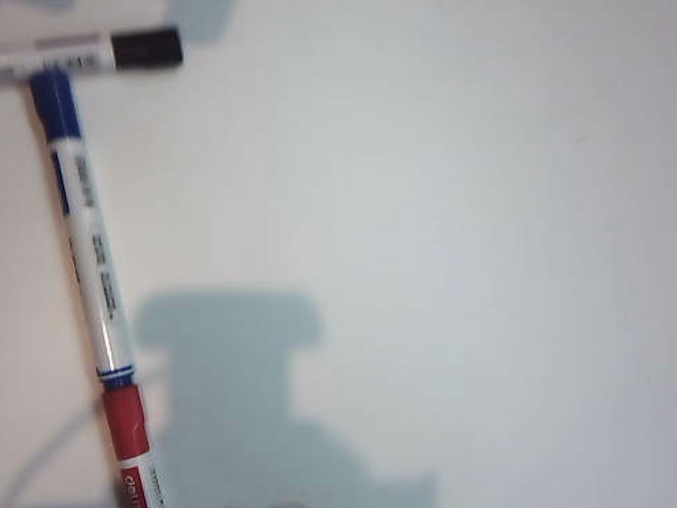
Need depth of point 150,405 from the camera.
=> The camera is 0.292 m from point 150,405.
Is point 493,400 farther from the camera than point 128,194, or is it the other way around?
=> The farther one is point 493,400.
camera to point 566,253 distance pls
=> It's 0.369 m away.
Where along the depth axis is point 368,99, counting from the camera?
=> Roughly 0.339 m from the viewpoint.
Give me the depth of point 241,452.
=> Point 241,452 sits about 0.303 m away.
